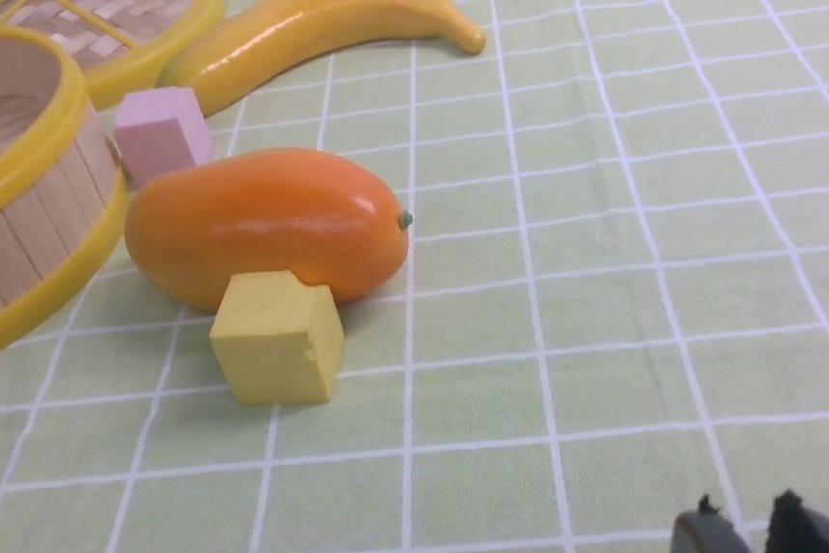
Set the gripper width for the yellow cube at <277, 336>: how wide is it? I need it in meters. Around 0.053 m, I'd say.
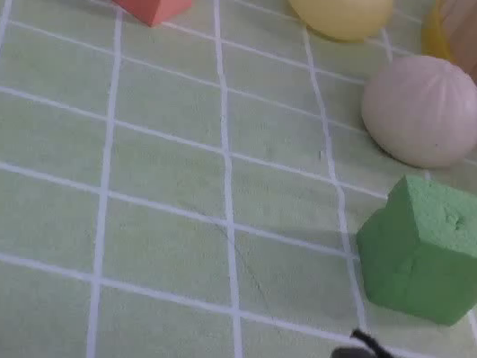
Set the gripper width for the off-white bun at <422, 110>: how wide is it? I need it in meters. Around 0.052 m, I'd say.
